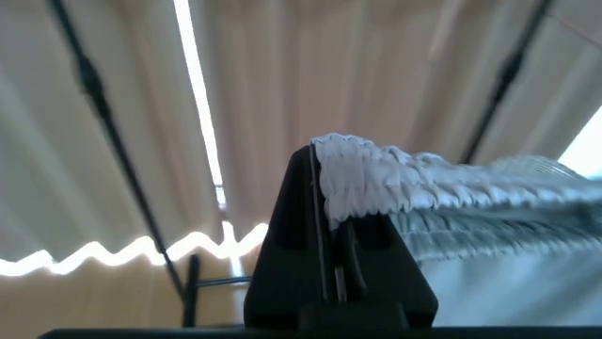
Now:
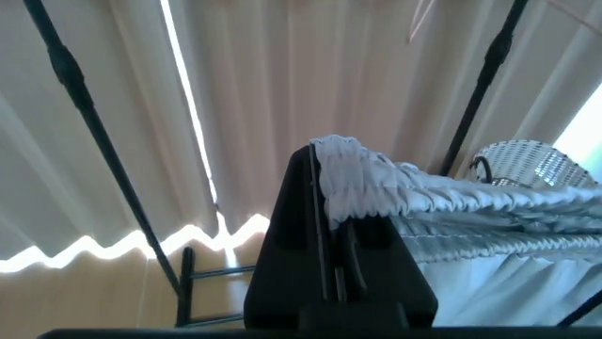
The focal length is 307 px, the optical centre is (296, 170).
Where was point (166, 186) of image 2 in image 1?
[174, 194]
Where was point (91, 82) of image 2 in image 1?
[106, 90]
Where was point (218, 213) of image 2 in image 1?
[224, 220]
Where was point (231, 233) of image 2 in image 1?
[238, 240]
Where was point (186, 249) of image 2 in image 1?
[192, 256]
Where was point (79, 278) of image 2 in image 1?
[84, 283]
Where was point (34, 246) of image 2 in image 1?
[43, 250]
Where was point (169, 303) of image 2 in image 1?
[175, 311]
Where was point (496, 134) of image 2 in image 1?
[503, 149]
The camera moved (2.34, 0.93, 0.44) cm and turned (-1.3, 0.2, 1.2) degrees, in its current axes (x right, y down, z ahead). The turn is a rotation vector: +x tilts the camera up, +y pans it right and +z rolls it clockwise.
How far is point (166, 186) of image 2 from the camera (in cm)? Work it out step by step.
Same point in image 1: (174, 194)
Lens distortion: small
Without the rotation = (174, 194) rotated by (1.3, -0.2, -1.2) degrees = (173, 190)
Shift in x = 173 − 166 = 7 px, too small to triangulate
Depth by eye ≈ 106.3 cm
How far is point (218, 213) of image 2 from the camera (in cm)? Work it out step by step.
Same point in image 1: (224, 220)
Lens distortion: small
Without the rotation = (224, 220) rotated by (1.3, -0.2, -1.2) degrees = (224, 214)
Shift in x = 224 − 218 = 6 px, too small to triangulate
Depth by eye ≈ 123.3 cm
